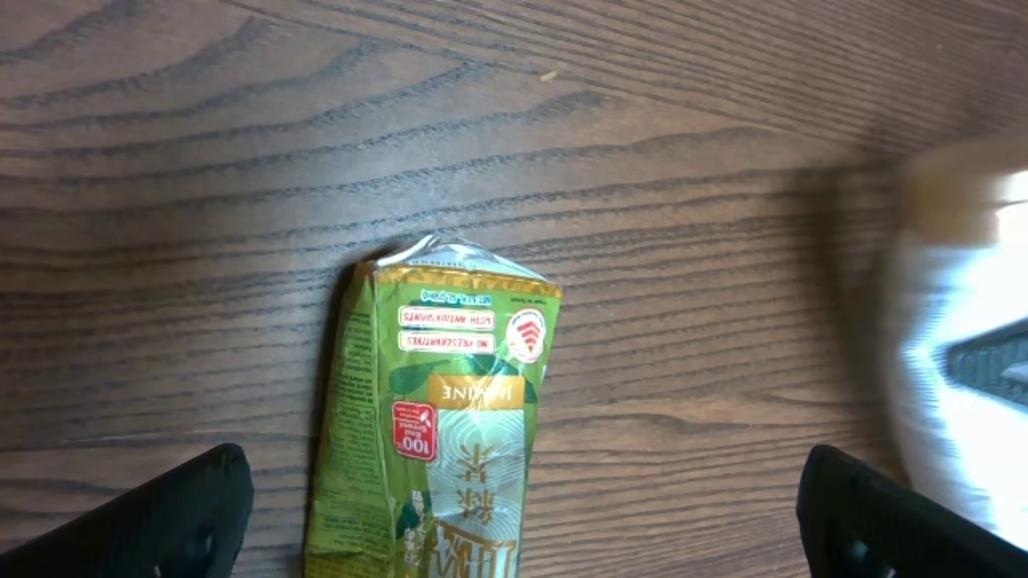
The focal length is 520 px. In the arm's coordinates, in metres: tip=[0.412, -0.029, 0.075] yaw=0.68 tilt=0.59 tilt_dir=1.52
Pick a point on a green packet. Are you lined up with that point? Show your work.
Green packet: pixel (447, 323)
Where the gripper would land: (449, 421)
Gap right in the image ~ -0.001 m
Gap up in the image ~ 0.024 m
Image right, in the arm's axes = (cos(yaw), sin(yaw)) = (cos(0.68), sin(0.68)) = (0.778, 0.629)
Image up, in the arm's axes = (-sin(yaw), cos(yaw)) = (-0.629, 0.778)
Move = gap right * image right + gap up * image up = -0.001 * (0.778, 0.629) + 0.024 * (-0.629, 0.778) = (-0.016, 0.018) m
Goal = tip + move = (0.412, -0.029) + (-0.016, 0.018) = (0.396, -0.011) m
Distance to move = sqrt((-0.016)**2 + 0.018**2) = 0.024 m
Lined up (within 0.02 m)? 0.024 >= 0.02, so no
